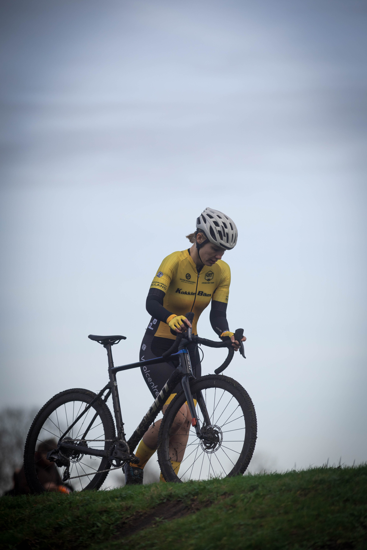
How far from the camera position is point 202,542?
6273 mm

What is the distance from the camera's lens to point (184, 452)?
10273mm

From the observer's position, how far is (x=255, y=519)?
6625 mm

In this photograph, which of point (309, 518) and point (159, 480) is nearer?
point (309, 518)

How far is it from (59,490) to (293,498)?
16.2ft

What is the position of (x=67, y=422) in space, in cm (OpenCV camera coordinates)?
(-145, 185, 1166)

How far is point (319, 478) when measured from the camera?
7633 mm

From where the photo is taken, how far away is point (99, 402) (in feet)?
37.4

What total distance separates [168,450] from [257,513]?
3.31 metres

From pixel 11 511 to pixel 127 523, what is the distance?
2191 mm

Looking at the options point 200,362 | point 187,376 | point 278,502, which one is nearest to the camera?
point 278,502

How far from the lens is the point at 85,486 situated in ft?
35.9

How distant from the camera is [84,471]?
36.0ft

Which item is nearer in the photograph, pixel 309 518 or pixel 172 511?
pixel 309 518

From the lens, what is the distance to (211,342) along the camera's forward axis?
10211mm

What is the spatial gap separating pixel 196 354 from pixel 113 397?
132 cm

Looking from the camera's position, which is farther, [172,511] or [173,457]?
[173,457]

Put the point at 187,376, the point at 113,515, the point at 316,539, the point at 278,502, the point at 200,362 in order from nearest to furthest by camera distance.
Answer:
the point at 316,539
the point at 278,502
the point at 113,515
the point at 187,376
the point at 200,362

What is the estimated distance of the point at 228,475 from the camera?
9133 mm

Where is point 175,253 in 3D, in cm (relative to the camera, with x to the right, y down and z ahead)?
(-10, -28, 1187)

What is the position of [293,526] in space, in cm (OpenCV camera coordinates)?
(73, 167, 618)

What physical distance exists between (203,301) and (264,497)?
16.4 ft

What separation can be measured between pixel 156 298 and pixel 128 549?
4523mm
